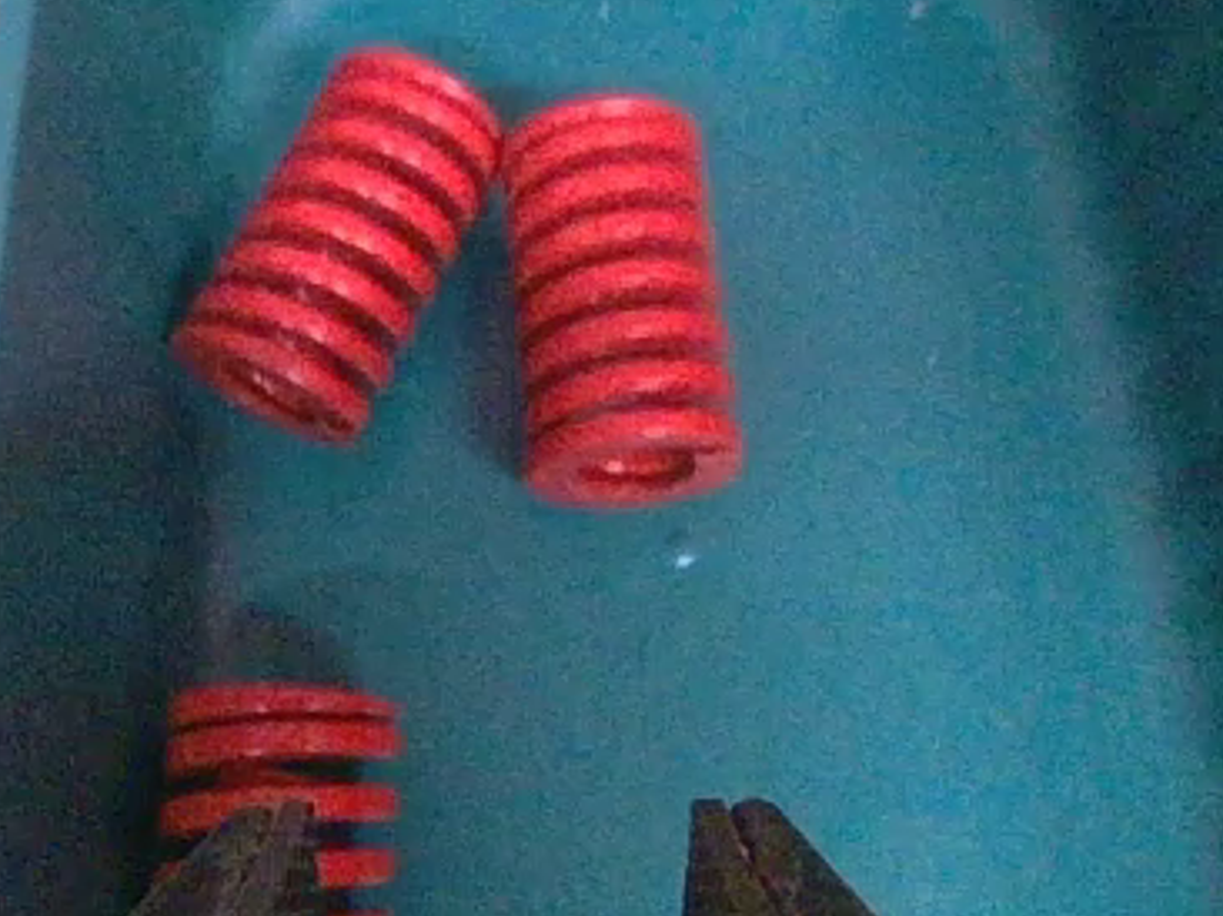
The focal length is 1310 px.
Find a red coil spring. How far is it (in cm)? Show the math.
Position in the image: (302, 319)
Edges: (251, 410), (452, 75)
Size in pixels = sqrt((452 - 251)**2 + (410 - 75)**2) = 391 px
True size ~ 5.6 cm
Depth = focal length * true size / size in pixels = 1310 * 5.6 / 391 = 18.8 cm
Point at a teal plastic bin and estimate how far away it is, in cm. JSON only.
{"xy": [1104, 603], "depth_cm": 18.2}
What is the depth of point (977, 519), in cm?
18.7
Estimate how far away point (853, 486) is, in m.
0.190
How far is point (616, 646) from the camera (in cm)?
18.3
